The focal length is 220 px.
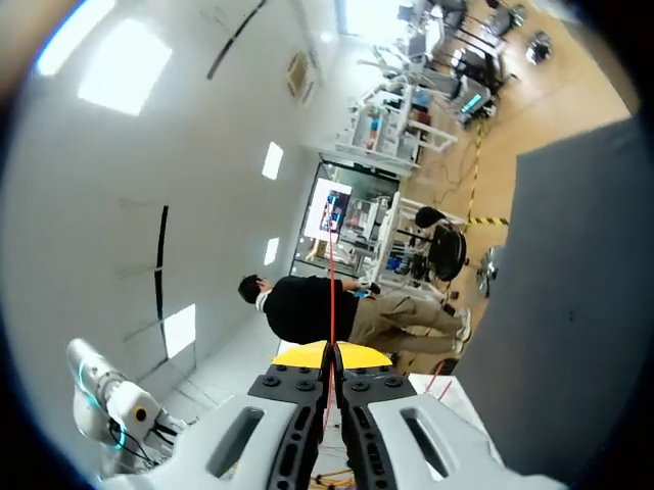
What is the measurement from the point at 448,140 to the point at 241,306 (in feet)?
14.90

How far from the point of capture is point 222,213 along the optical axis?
2495 mm

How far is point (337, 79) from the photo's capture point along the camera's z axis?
12.478ft

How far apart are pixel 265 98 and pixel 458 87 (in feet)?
7.99

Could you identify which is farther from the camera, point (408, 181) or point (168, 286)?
point (408, 181)

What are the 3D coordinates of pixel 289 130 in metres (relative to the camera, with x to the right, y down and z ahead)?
(-0.794, -2.229, 3.512)

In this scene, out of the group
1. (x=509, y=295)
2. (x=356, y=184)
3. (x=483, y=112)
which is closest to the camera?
(x=509, y=295)

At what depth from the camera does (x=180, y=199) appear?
1652 mm

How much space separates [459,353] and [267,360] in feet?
10.27

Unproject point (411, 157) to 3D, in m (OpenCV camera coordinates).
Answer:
(1.642, -1.922, 3.986)

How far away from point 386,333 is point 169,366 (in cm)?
262.5

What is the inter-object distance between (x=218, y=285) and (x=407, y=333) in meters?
2.69

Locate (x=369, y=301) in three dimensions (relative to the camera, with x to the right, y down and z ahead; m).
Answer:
(0.227, 0.318, 1.286)

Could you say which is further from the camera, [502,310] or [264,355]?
[264,355]

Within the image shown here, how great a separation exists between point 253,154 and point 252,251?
179.4 cm

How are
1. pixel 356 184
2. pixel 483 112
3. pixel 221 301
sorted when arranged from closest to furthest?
pixel 483 112 → pixel 221 301 → pixel 356 184

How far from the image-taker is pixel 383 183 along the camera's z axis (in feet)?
18.59

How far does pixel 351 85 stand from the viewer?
12.491 feet

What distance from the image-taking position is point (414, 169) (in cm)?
415.7

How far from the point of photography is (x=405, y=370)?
2046 mm

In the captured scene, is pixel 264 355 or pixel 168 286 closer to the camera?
pixel 168 286

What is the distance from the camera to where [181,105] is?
1.16m

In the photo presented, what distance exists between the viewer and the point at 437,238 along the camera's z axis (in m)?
2.20
